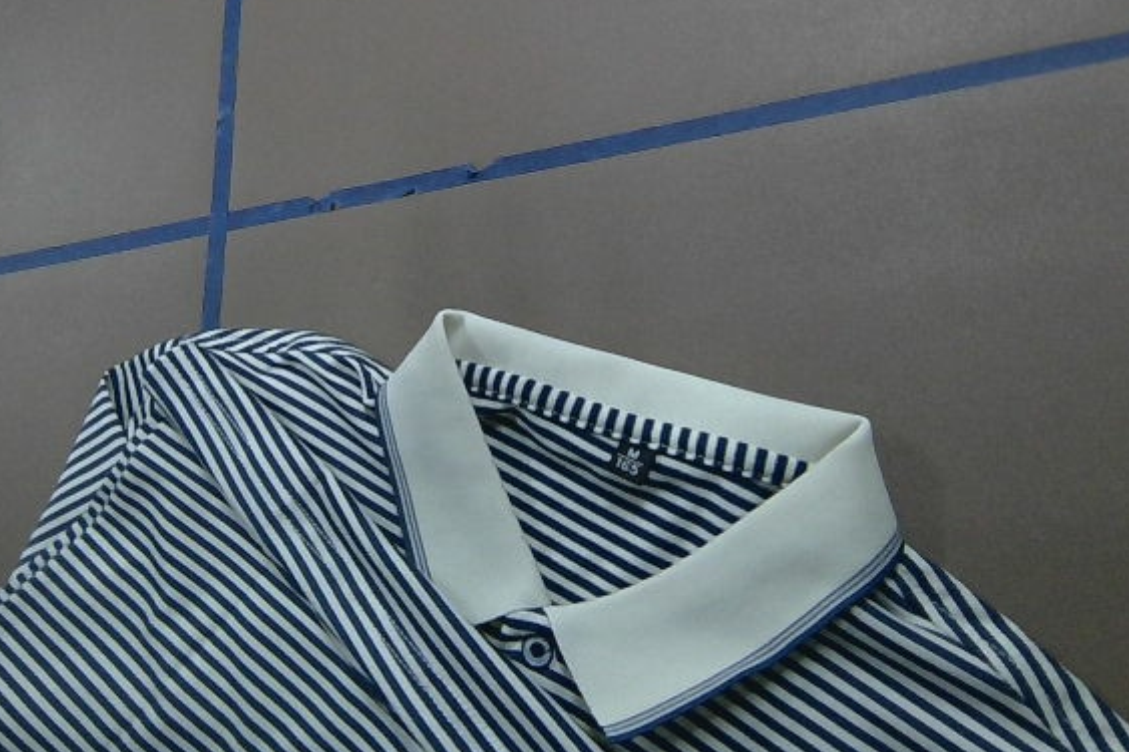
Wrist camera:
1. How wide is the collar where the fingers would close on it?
4.4 inches.
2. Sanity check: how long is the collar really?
6.3 inches.
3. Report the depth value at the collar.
11.8 inches.
